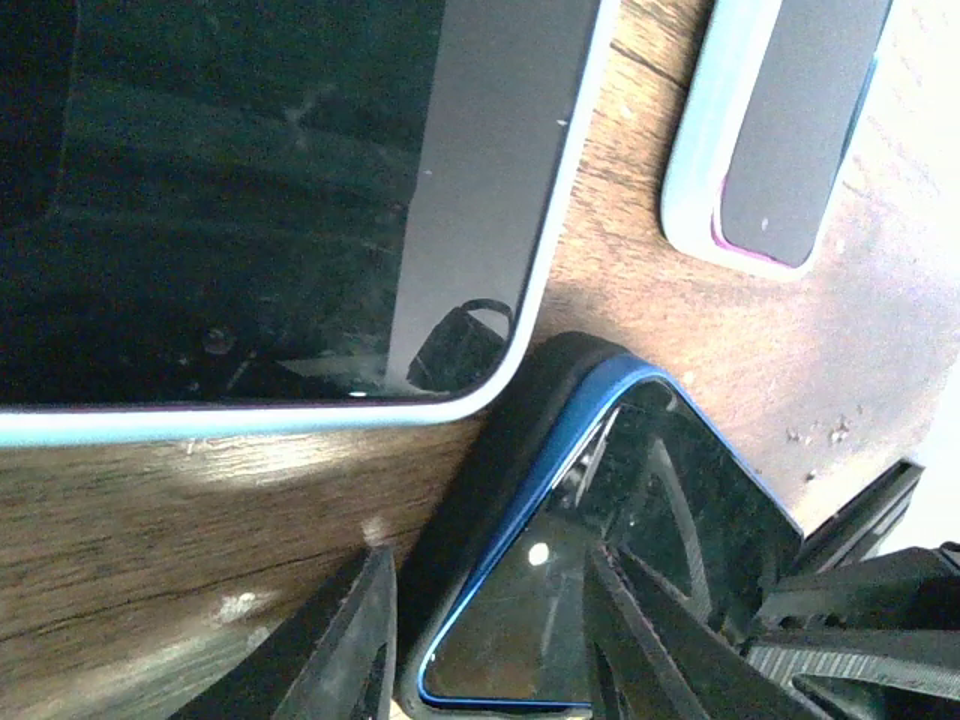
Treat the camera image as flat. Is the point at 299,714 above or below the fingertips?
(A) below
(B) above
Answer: (A)
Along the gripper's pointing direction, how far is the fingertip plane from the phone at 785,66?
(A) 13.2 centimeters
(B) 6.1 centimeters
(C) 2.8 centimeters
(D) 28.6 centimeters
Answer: (B)
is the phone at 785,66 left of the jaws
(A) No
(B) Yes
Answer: (A)
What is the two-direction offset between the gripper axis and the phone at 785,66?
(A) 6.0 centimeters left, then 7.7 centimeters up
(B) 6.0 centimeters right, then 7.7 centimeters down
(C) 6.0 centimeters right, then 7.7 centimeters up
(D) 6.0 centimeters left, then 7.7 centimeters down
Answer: (C)
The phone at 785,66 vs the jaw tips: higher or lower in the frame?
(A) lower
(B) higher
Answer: (B)
